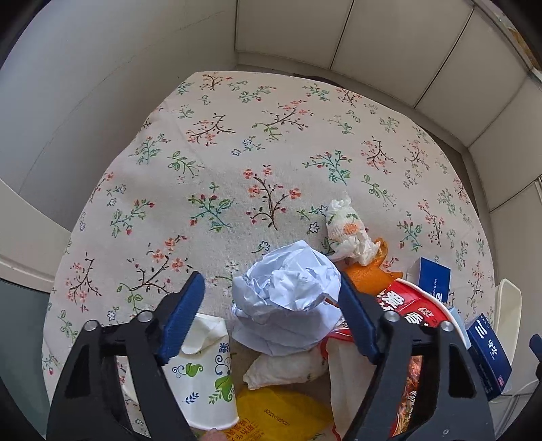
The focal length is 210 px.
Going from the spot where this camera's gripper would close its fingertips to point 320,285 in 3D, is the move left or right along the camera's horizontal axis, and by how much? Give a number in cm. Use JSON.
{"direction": "right", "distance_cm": 2.5}

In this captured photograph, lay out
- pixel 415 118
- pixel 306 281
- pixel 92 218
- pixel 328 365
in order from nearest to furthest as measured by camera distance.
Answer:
pixel 306 281
pixel 328 365
pixel 92 218
pixel 415 118

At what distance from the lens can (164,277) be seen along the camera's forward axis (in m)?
0.152

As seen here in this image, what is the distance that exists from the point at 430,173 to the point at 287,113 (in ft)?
0.739

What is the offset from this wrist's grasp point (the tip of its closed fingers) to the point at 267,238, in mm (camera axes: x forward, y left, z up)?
(43, 2, 21)

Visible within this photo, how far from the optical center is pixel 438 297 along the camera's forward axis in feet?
0.496

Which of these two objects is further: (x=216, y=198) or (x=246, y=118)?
(x=246, y=118)

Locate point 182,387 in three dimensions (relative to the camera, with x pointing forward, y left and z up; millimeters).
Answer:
(94, 57, -107)

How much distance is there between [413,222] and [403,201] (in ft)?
0.086

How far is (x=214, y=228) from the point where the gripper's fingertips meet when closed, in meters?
0.068

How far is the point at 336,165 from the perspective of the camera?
0.670ft

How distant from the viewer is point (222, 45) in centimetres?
53.4

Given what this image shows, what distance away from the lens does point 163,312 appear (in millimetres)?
72

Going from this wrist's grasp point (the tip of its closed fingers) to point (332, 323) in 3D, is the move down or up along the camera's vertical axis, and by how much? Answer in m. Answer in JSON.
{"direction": "down", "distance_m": 0.024}

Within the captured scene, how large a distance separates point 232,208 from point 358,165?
0.465ft

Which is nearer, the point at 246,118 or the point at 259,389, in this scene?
the point at 259,389

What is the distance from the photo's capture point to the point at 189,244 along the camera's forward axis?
16.4 cm

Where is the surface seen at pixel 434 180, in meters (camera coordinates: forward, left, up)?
(0.233, -0.240, 0.061)

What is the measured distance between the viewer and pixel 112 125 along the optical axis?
11.22 inches

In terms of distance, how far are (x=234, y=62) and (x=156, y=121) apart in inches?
29.04

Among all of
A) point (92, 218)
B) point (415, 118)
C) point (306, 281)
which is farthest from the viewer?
point (415, 118)

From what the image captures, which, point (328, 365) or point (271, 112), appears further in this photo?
point (271, 112)

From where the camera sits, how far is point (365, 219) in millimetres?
186

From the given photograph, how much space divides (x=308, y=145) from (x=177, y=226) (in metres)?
0.154

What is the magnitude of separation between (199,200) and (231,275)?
0.071 m

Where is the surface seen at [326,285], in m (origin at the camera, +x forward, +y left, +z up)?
(0.099, -0.028, -0.032)

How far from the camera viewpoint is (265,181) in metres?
0.187
